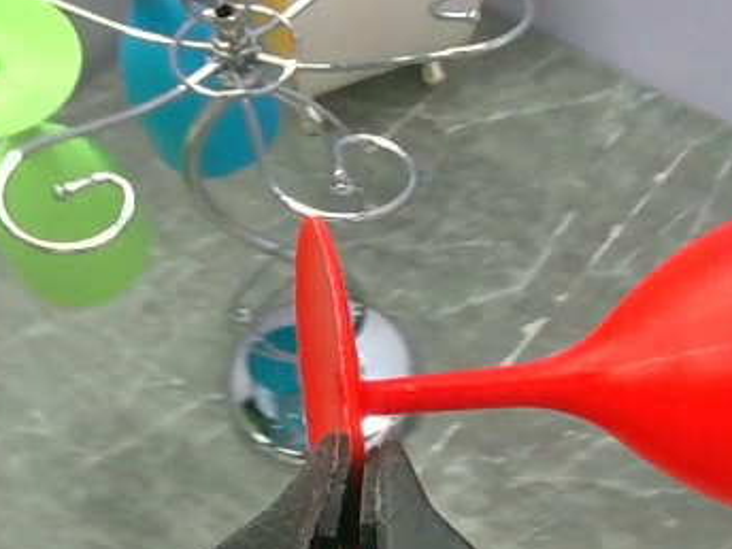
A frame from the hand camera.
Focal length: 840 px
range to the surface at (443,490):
0.580 metres
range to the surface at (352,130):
0.784 metres
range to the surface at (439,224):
0.716 metres
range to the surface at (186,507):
0.588 metres
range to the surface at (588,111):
0.778 metres
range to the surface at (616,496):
0.568 metres
